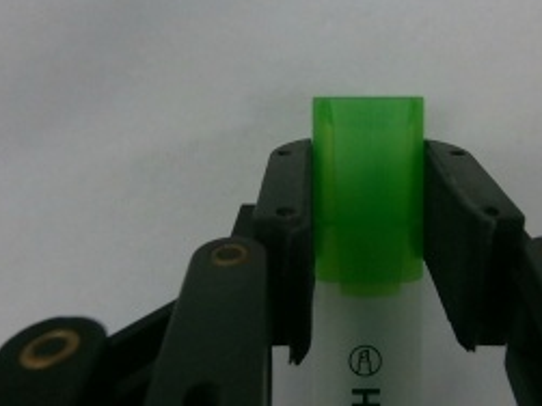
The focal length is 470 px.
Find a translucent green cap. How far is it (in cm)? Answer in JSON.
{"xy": [368, 130], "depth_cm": 9.1}
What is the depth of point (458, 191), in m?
0.079
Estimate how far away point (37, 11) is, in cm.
12.6
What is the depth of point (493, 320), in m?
0.075
